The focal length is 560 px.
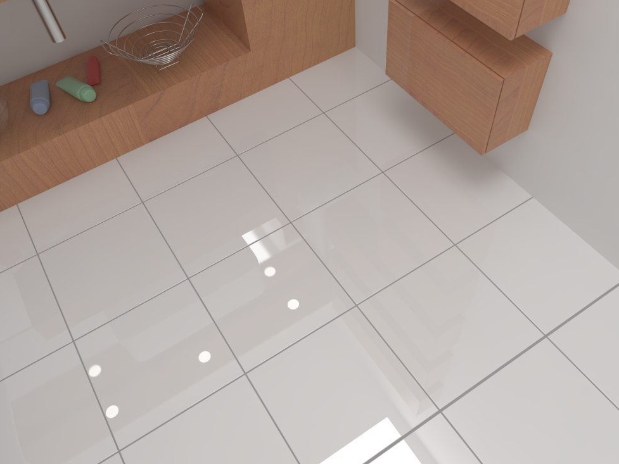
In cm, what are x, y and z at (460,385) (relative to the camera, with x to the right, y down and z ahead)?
(36, 36, 132)

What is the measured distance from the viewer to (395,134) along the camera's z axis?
1821mm

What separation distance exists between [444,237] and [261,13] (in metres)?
0.91

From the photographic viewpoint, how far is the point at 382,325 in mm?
1427

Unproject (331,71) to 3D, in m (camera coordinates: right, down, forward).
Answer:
(0.08, -0.58, 2.03)

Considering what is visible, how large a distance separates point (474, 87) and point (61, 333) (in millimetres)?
1227

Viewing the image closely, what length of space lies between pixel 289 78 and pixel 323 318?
3.19ft

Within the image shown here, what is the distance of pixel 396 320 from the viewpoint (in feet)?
4.70

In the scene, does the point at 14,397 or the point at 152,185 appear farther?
the point at 152,185

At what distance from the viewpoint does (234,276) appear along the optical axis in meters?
1.55

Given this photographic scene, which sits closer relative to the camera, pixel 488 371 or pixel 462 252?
pixel 488 371

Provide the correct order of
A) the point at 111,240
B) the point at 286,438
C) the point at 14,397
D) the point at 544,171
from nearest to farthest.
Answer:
the point at 286,438, the point at 14,397, the point at 544,171, the point at 111,240

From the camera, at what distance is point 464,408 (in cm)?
129

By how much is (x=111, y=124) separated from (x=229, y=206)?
46 cm

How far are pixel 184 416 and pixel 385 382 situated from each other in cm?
49

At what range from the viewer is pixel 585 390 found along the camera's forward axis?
129 centimetres

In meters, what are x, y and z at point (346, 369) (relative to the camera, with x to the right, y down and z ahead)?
(0.09, 0.33, 1.37)

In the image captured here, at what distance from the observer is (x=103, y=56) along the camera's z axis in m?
1.90

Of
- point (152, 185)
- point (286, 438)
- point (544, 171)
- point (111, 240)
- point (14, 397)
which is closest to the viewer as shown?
point (286, 438)

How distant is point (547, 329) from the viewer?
139 cm

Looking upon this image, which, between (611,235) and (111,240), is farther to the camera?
(111,240)

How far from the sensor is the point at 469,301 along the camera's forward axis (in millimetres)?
1449

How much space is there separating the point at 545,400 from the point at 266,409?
25.4 inches
